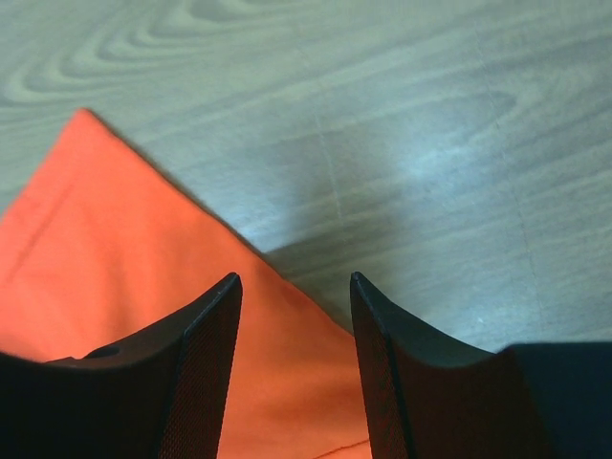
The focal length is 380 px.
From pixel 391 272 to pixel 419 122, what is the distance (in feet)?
0.206

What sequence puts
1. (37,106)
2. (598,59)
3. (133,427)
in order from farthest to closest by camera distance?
(37,106) > (598,59) > (133,427)

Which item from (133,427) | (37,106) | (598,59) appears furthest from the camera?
(37,106)

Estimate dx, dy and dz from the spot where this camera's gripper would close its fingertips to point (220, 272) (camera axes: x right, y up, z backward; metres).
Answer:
(-0.034, 0.001, -0.022)

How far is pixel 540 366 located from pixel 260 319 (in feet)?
0.484

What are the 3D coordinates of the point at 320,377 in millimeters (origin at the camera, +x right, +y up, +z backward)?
(6, -67, -172)

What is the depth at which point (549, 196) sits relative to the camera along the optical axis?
149 mm

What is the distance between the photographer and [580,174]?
146mm

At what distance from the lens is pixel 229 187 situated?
6.52 inches

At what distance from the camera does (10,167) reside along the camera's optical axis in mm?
179

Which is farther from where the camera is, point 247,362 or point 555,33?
point 247,362

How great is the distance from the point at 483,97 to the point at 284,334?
130 mm

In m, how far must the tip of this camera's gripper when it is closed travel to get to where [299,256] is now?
0.019

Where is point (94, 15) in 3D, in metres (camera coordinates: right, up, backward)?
(-0.095, 0.095, -0.164)

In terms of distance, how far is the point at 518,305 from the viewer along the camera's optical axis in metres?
0.156

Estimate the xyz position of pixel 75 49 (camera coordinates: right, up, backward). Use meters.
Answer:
(-0.105, 0.082, -0.167)

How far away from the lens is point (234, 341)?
13.4 centimetres

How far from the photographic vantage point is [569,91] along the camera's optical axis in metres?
0.143

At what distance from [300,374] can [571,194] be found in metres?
0.137

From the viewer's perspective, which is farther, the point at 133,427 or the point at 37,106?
the point at 37,106

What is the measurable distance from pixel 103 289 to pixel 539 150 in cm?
20.2

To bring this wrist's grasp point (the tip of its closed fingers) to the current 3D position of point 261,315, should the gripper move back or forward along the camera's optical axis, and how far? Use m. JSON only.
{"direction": "forward", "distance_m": 0.022}

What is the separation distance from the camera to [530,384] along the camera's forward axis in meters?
0.035

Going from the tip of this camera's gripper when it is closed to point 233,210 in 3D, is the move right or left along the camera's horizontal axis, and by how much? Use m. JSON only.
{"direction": "left", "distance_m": 0.027}

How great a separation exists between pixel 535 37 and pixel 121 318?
0.710ft

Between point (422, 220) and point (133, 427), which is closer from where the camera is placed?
point (133, 427)

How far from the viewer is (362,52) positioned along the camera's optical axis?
15.1 centimetres
